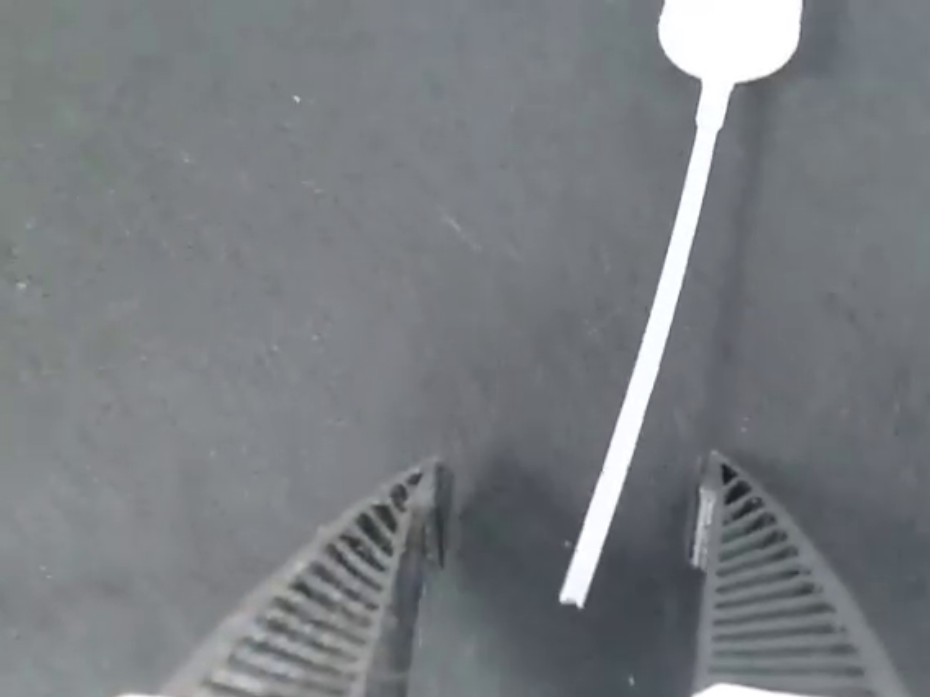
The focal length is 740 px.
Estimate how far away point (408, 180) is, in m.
0.139
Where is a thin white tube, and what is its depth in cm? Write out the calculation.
Position in the image: (711, 113)
Opposite edges: (575, 604), (721, 85)
Apparent size = sqrt((721 - 575)^2 + (604 - 85)^2) = 539 px
True size: about 9.4 cm
Depth = focal length * true size / apparent size = 740 * 9.4 / 539 = 12.9 cm
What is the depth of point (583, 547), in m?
0.126
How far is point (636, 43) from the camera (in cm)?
14.2
